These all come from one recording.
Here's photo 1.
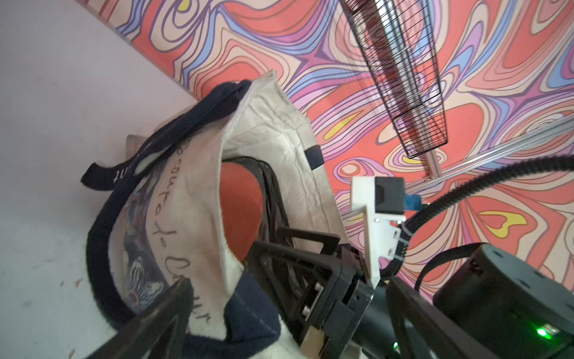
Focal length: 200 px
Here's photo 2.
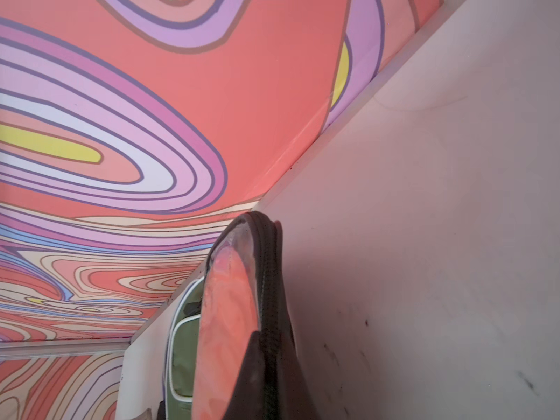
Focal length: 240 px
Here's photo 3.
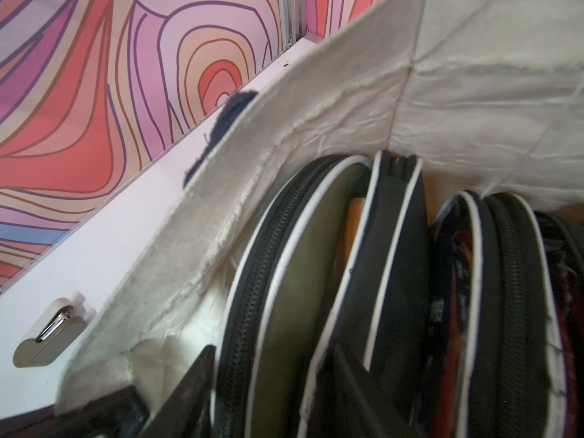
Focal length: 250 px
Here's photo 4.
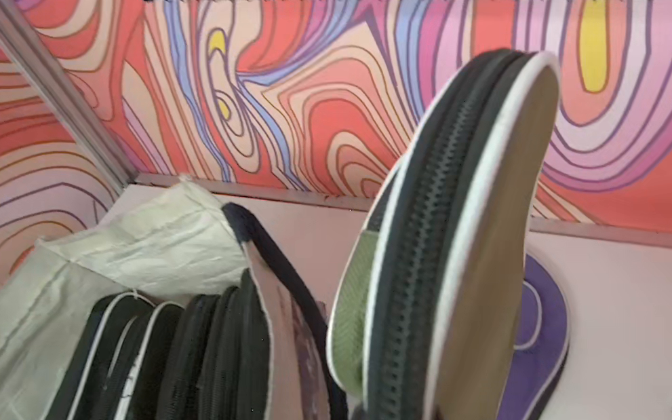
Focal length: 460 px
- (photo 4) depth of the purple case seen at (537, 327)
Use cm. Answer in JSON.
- {"estimate_cm": 47.7}
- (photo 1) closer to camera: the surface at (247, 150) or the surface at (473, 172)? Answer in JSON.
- {"estimate": "surface at (247, 150)"}
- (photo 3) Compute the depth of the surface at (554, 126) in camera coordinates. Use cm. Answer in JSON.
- {"estimate_cm": 11.1}
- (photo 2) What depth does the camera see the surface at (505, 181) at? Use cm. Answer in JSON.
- {"estimate_cm": 12.2}
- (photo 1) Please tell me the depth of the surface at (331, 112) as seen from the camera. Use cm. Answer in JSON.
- {"estimate_cm": 61.6}
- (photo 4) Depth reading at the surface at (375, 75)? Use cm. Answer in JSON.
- {"estimate_cm": 53.2}
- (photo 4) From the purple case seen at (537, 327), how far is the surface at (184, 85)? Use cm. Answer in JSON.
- {"estimate_cm": 54.4}
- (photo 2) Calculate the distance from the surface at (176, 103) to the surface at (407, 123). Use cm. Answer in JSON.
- {"estimate_cm": 19.5}
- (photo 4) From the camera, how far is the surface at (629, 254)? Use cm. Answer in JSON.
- {"estimate_cm": 50.8}
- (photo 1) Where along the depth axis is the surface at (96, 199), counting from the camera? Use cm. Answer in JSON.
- {"estimate_cm": 26.8}
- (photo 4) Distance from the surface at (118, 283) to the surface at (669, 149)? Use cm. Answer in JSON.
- {"estimate_cm": 56.8}
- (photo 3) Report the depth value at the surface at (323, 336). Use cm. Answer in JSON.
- {"estimate_cm": 9.5}
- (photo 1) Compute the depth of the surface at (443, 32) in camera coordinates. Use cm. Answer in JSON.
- {"estimate_cm": 47.5}
